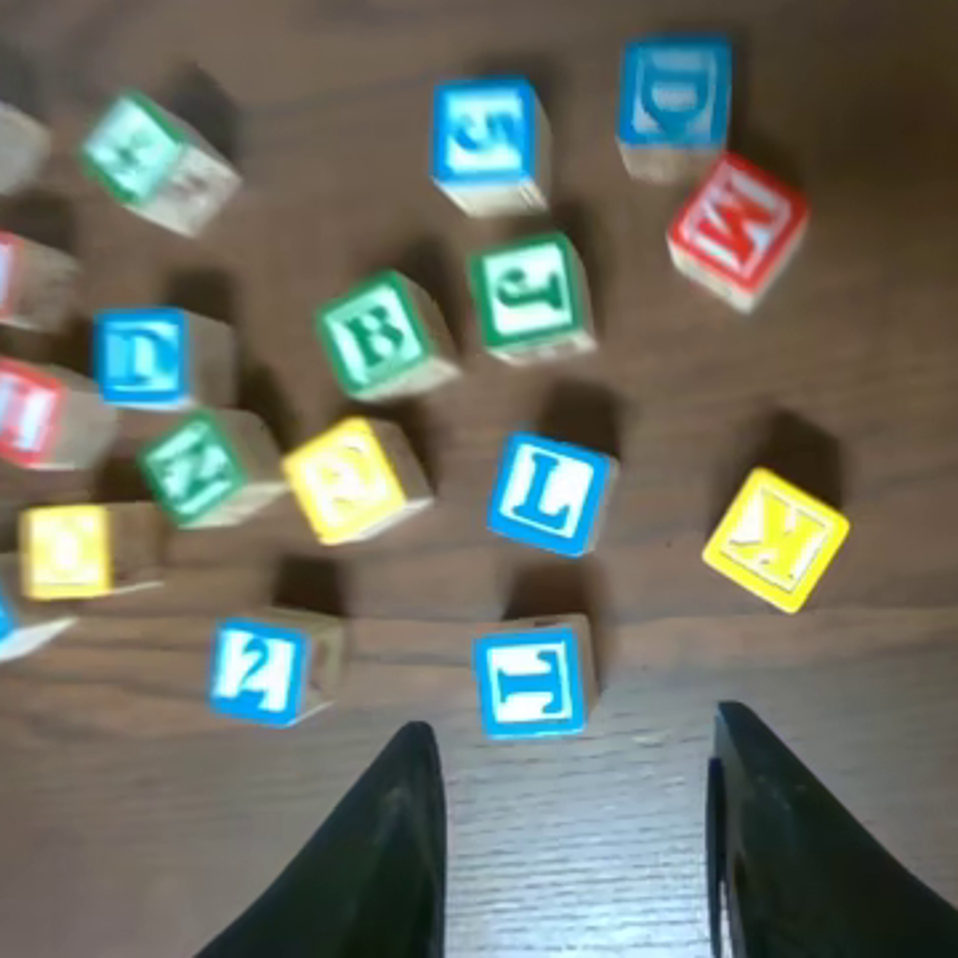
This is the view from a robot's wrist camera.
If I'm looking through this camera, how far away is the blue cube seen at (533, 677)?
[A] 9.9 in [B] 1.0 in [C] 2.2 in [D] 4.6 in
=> A
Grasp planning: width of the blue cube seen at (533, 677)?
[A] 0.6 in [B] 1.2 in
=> B
